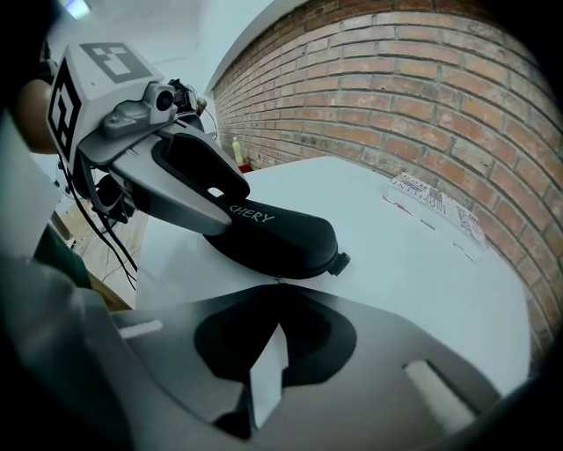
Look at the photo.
Input: Which is farther from the spot the photo was taken from, the case or the point at <314, 126>? Format: JSON
Output: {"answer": "point at <314, 126>"}
Input: Depth of the point at <396, 267> from the viewer? Use mm. Format: JSON
Output: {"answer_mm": 130}
Input: Relative to the camera, is the point at <374, 163> nearer than the point at <342, 286>? Format: JSON
Output: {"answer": false}
